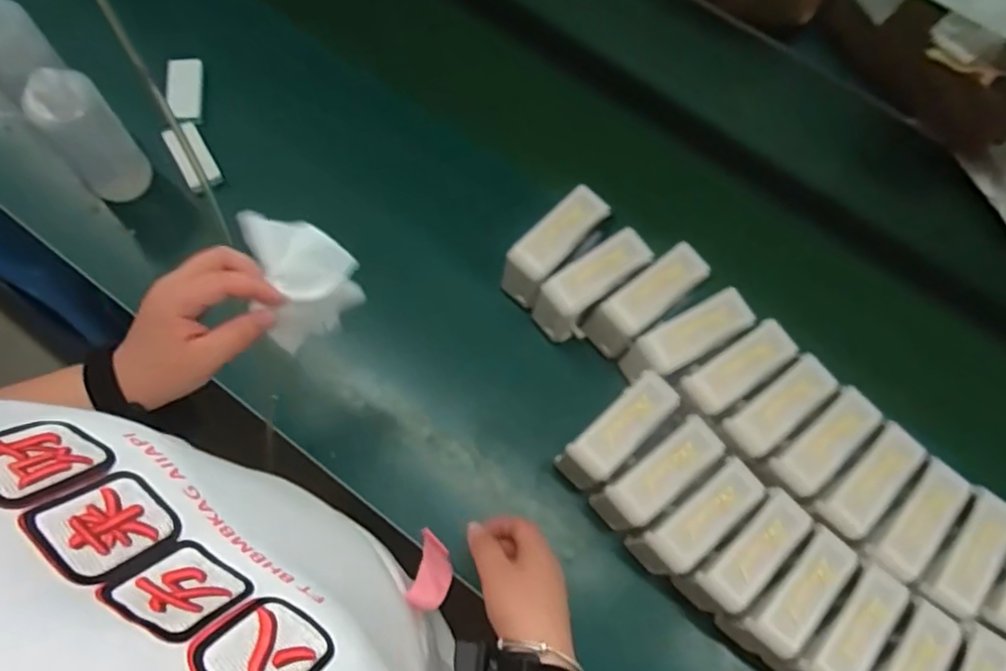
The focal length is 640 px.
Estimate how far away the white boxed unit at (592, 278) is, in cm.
71.1
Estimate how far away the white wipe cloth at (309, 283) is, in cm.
50.7
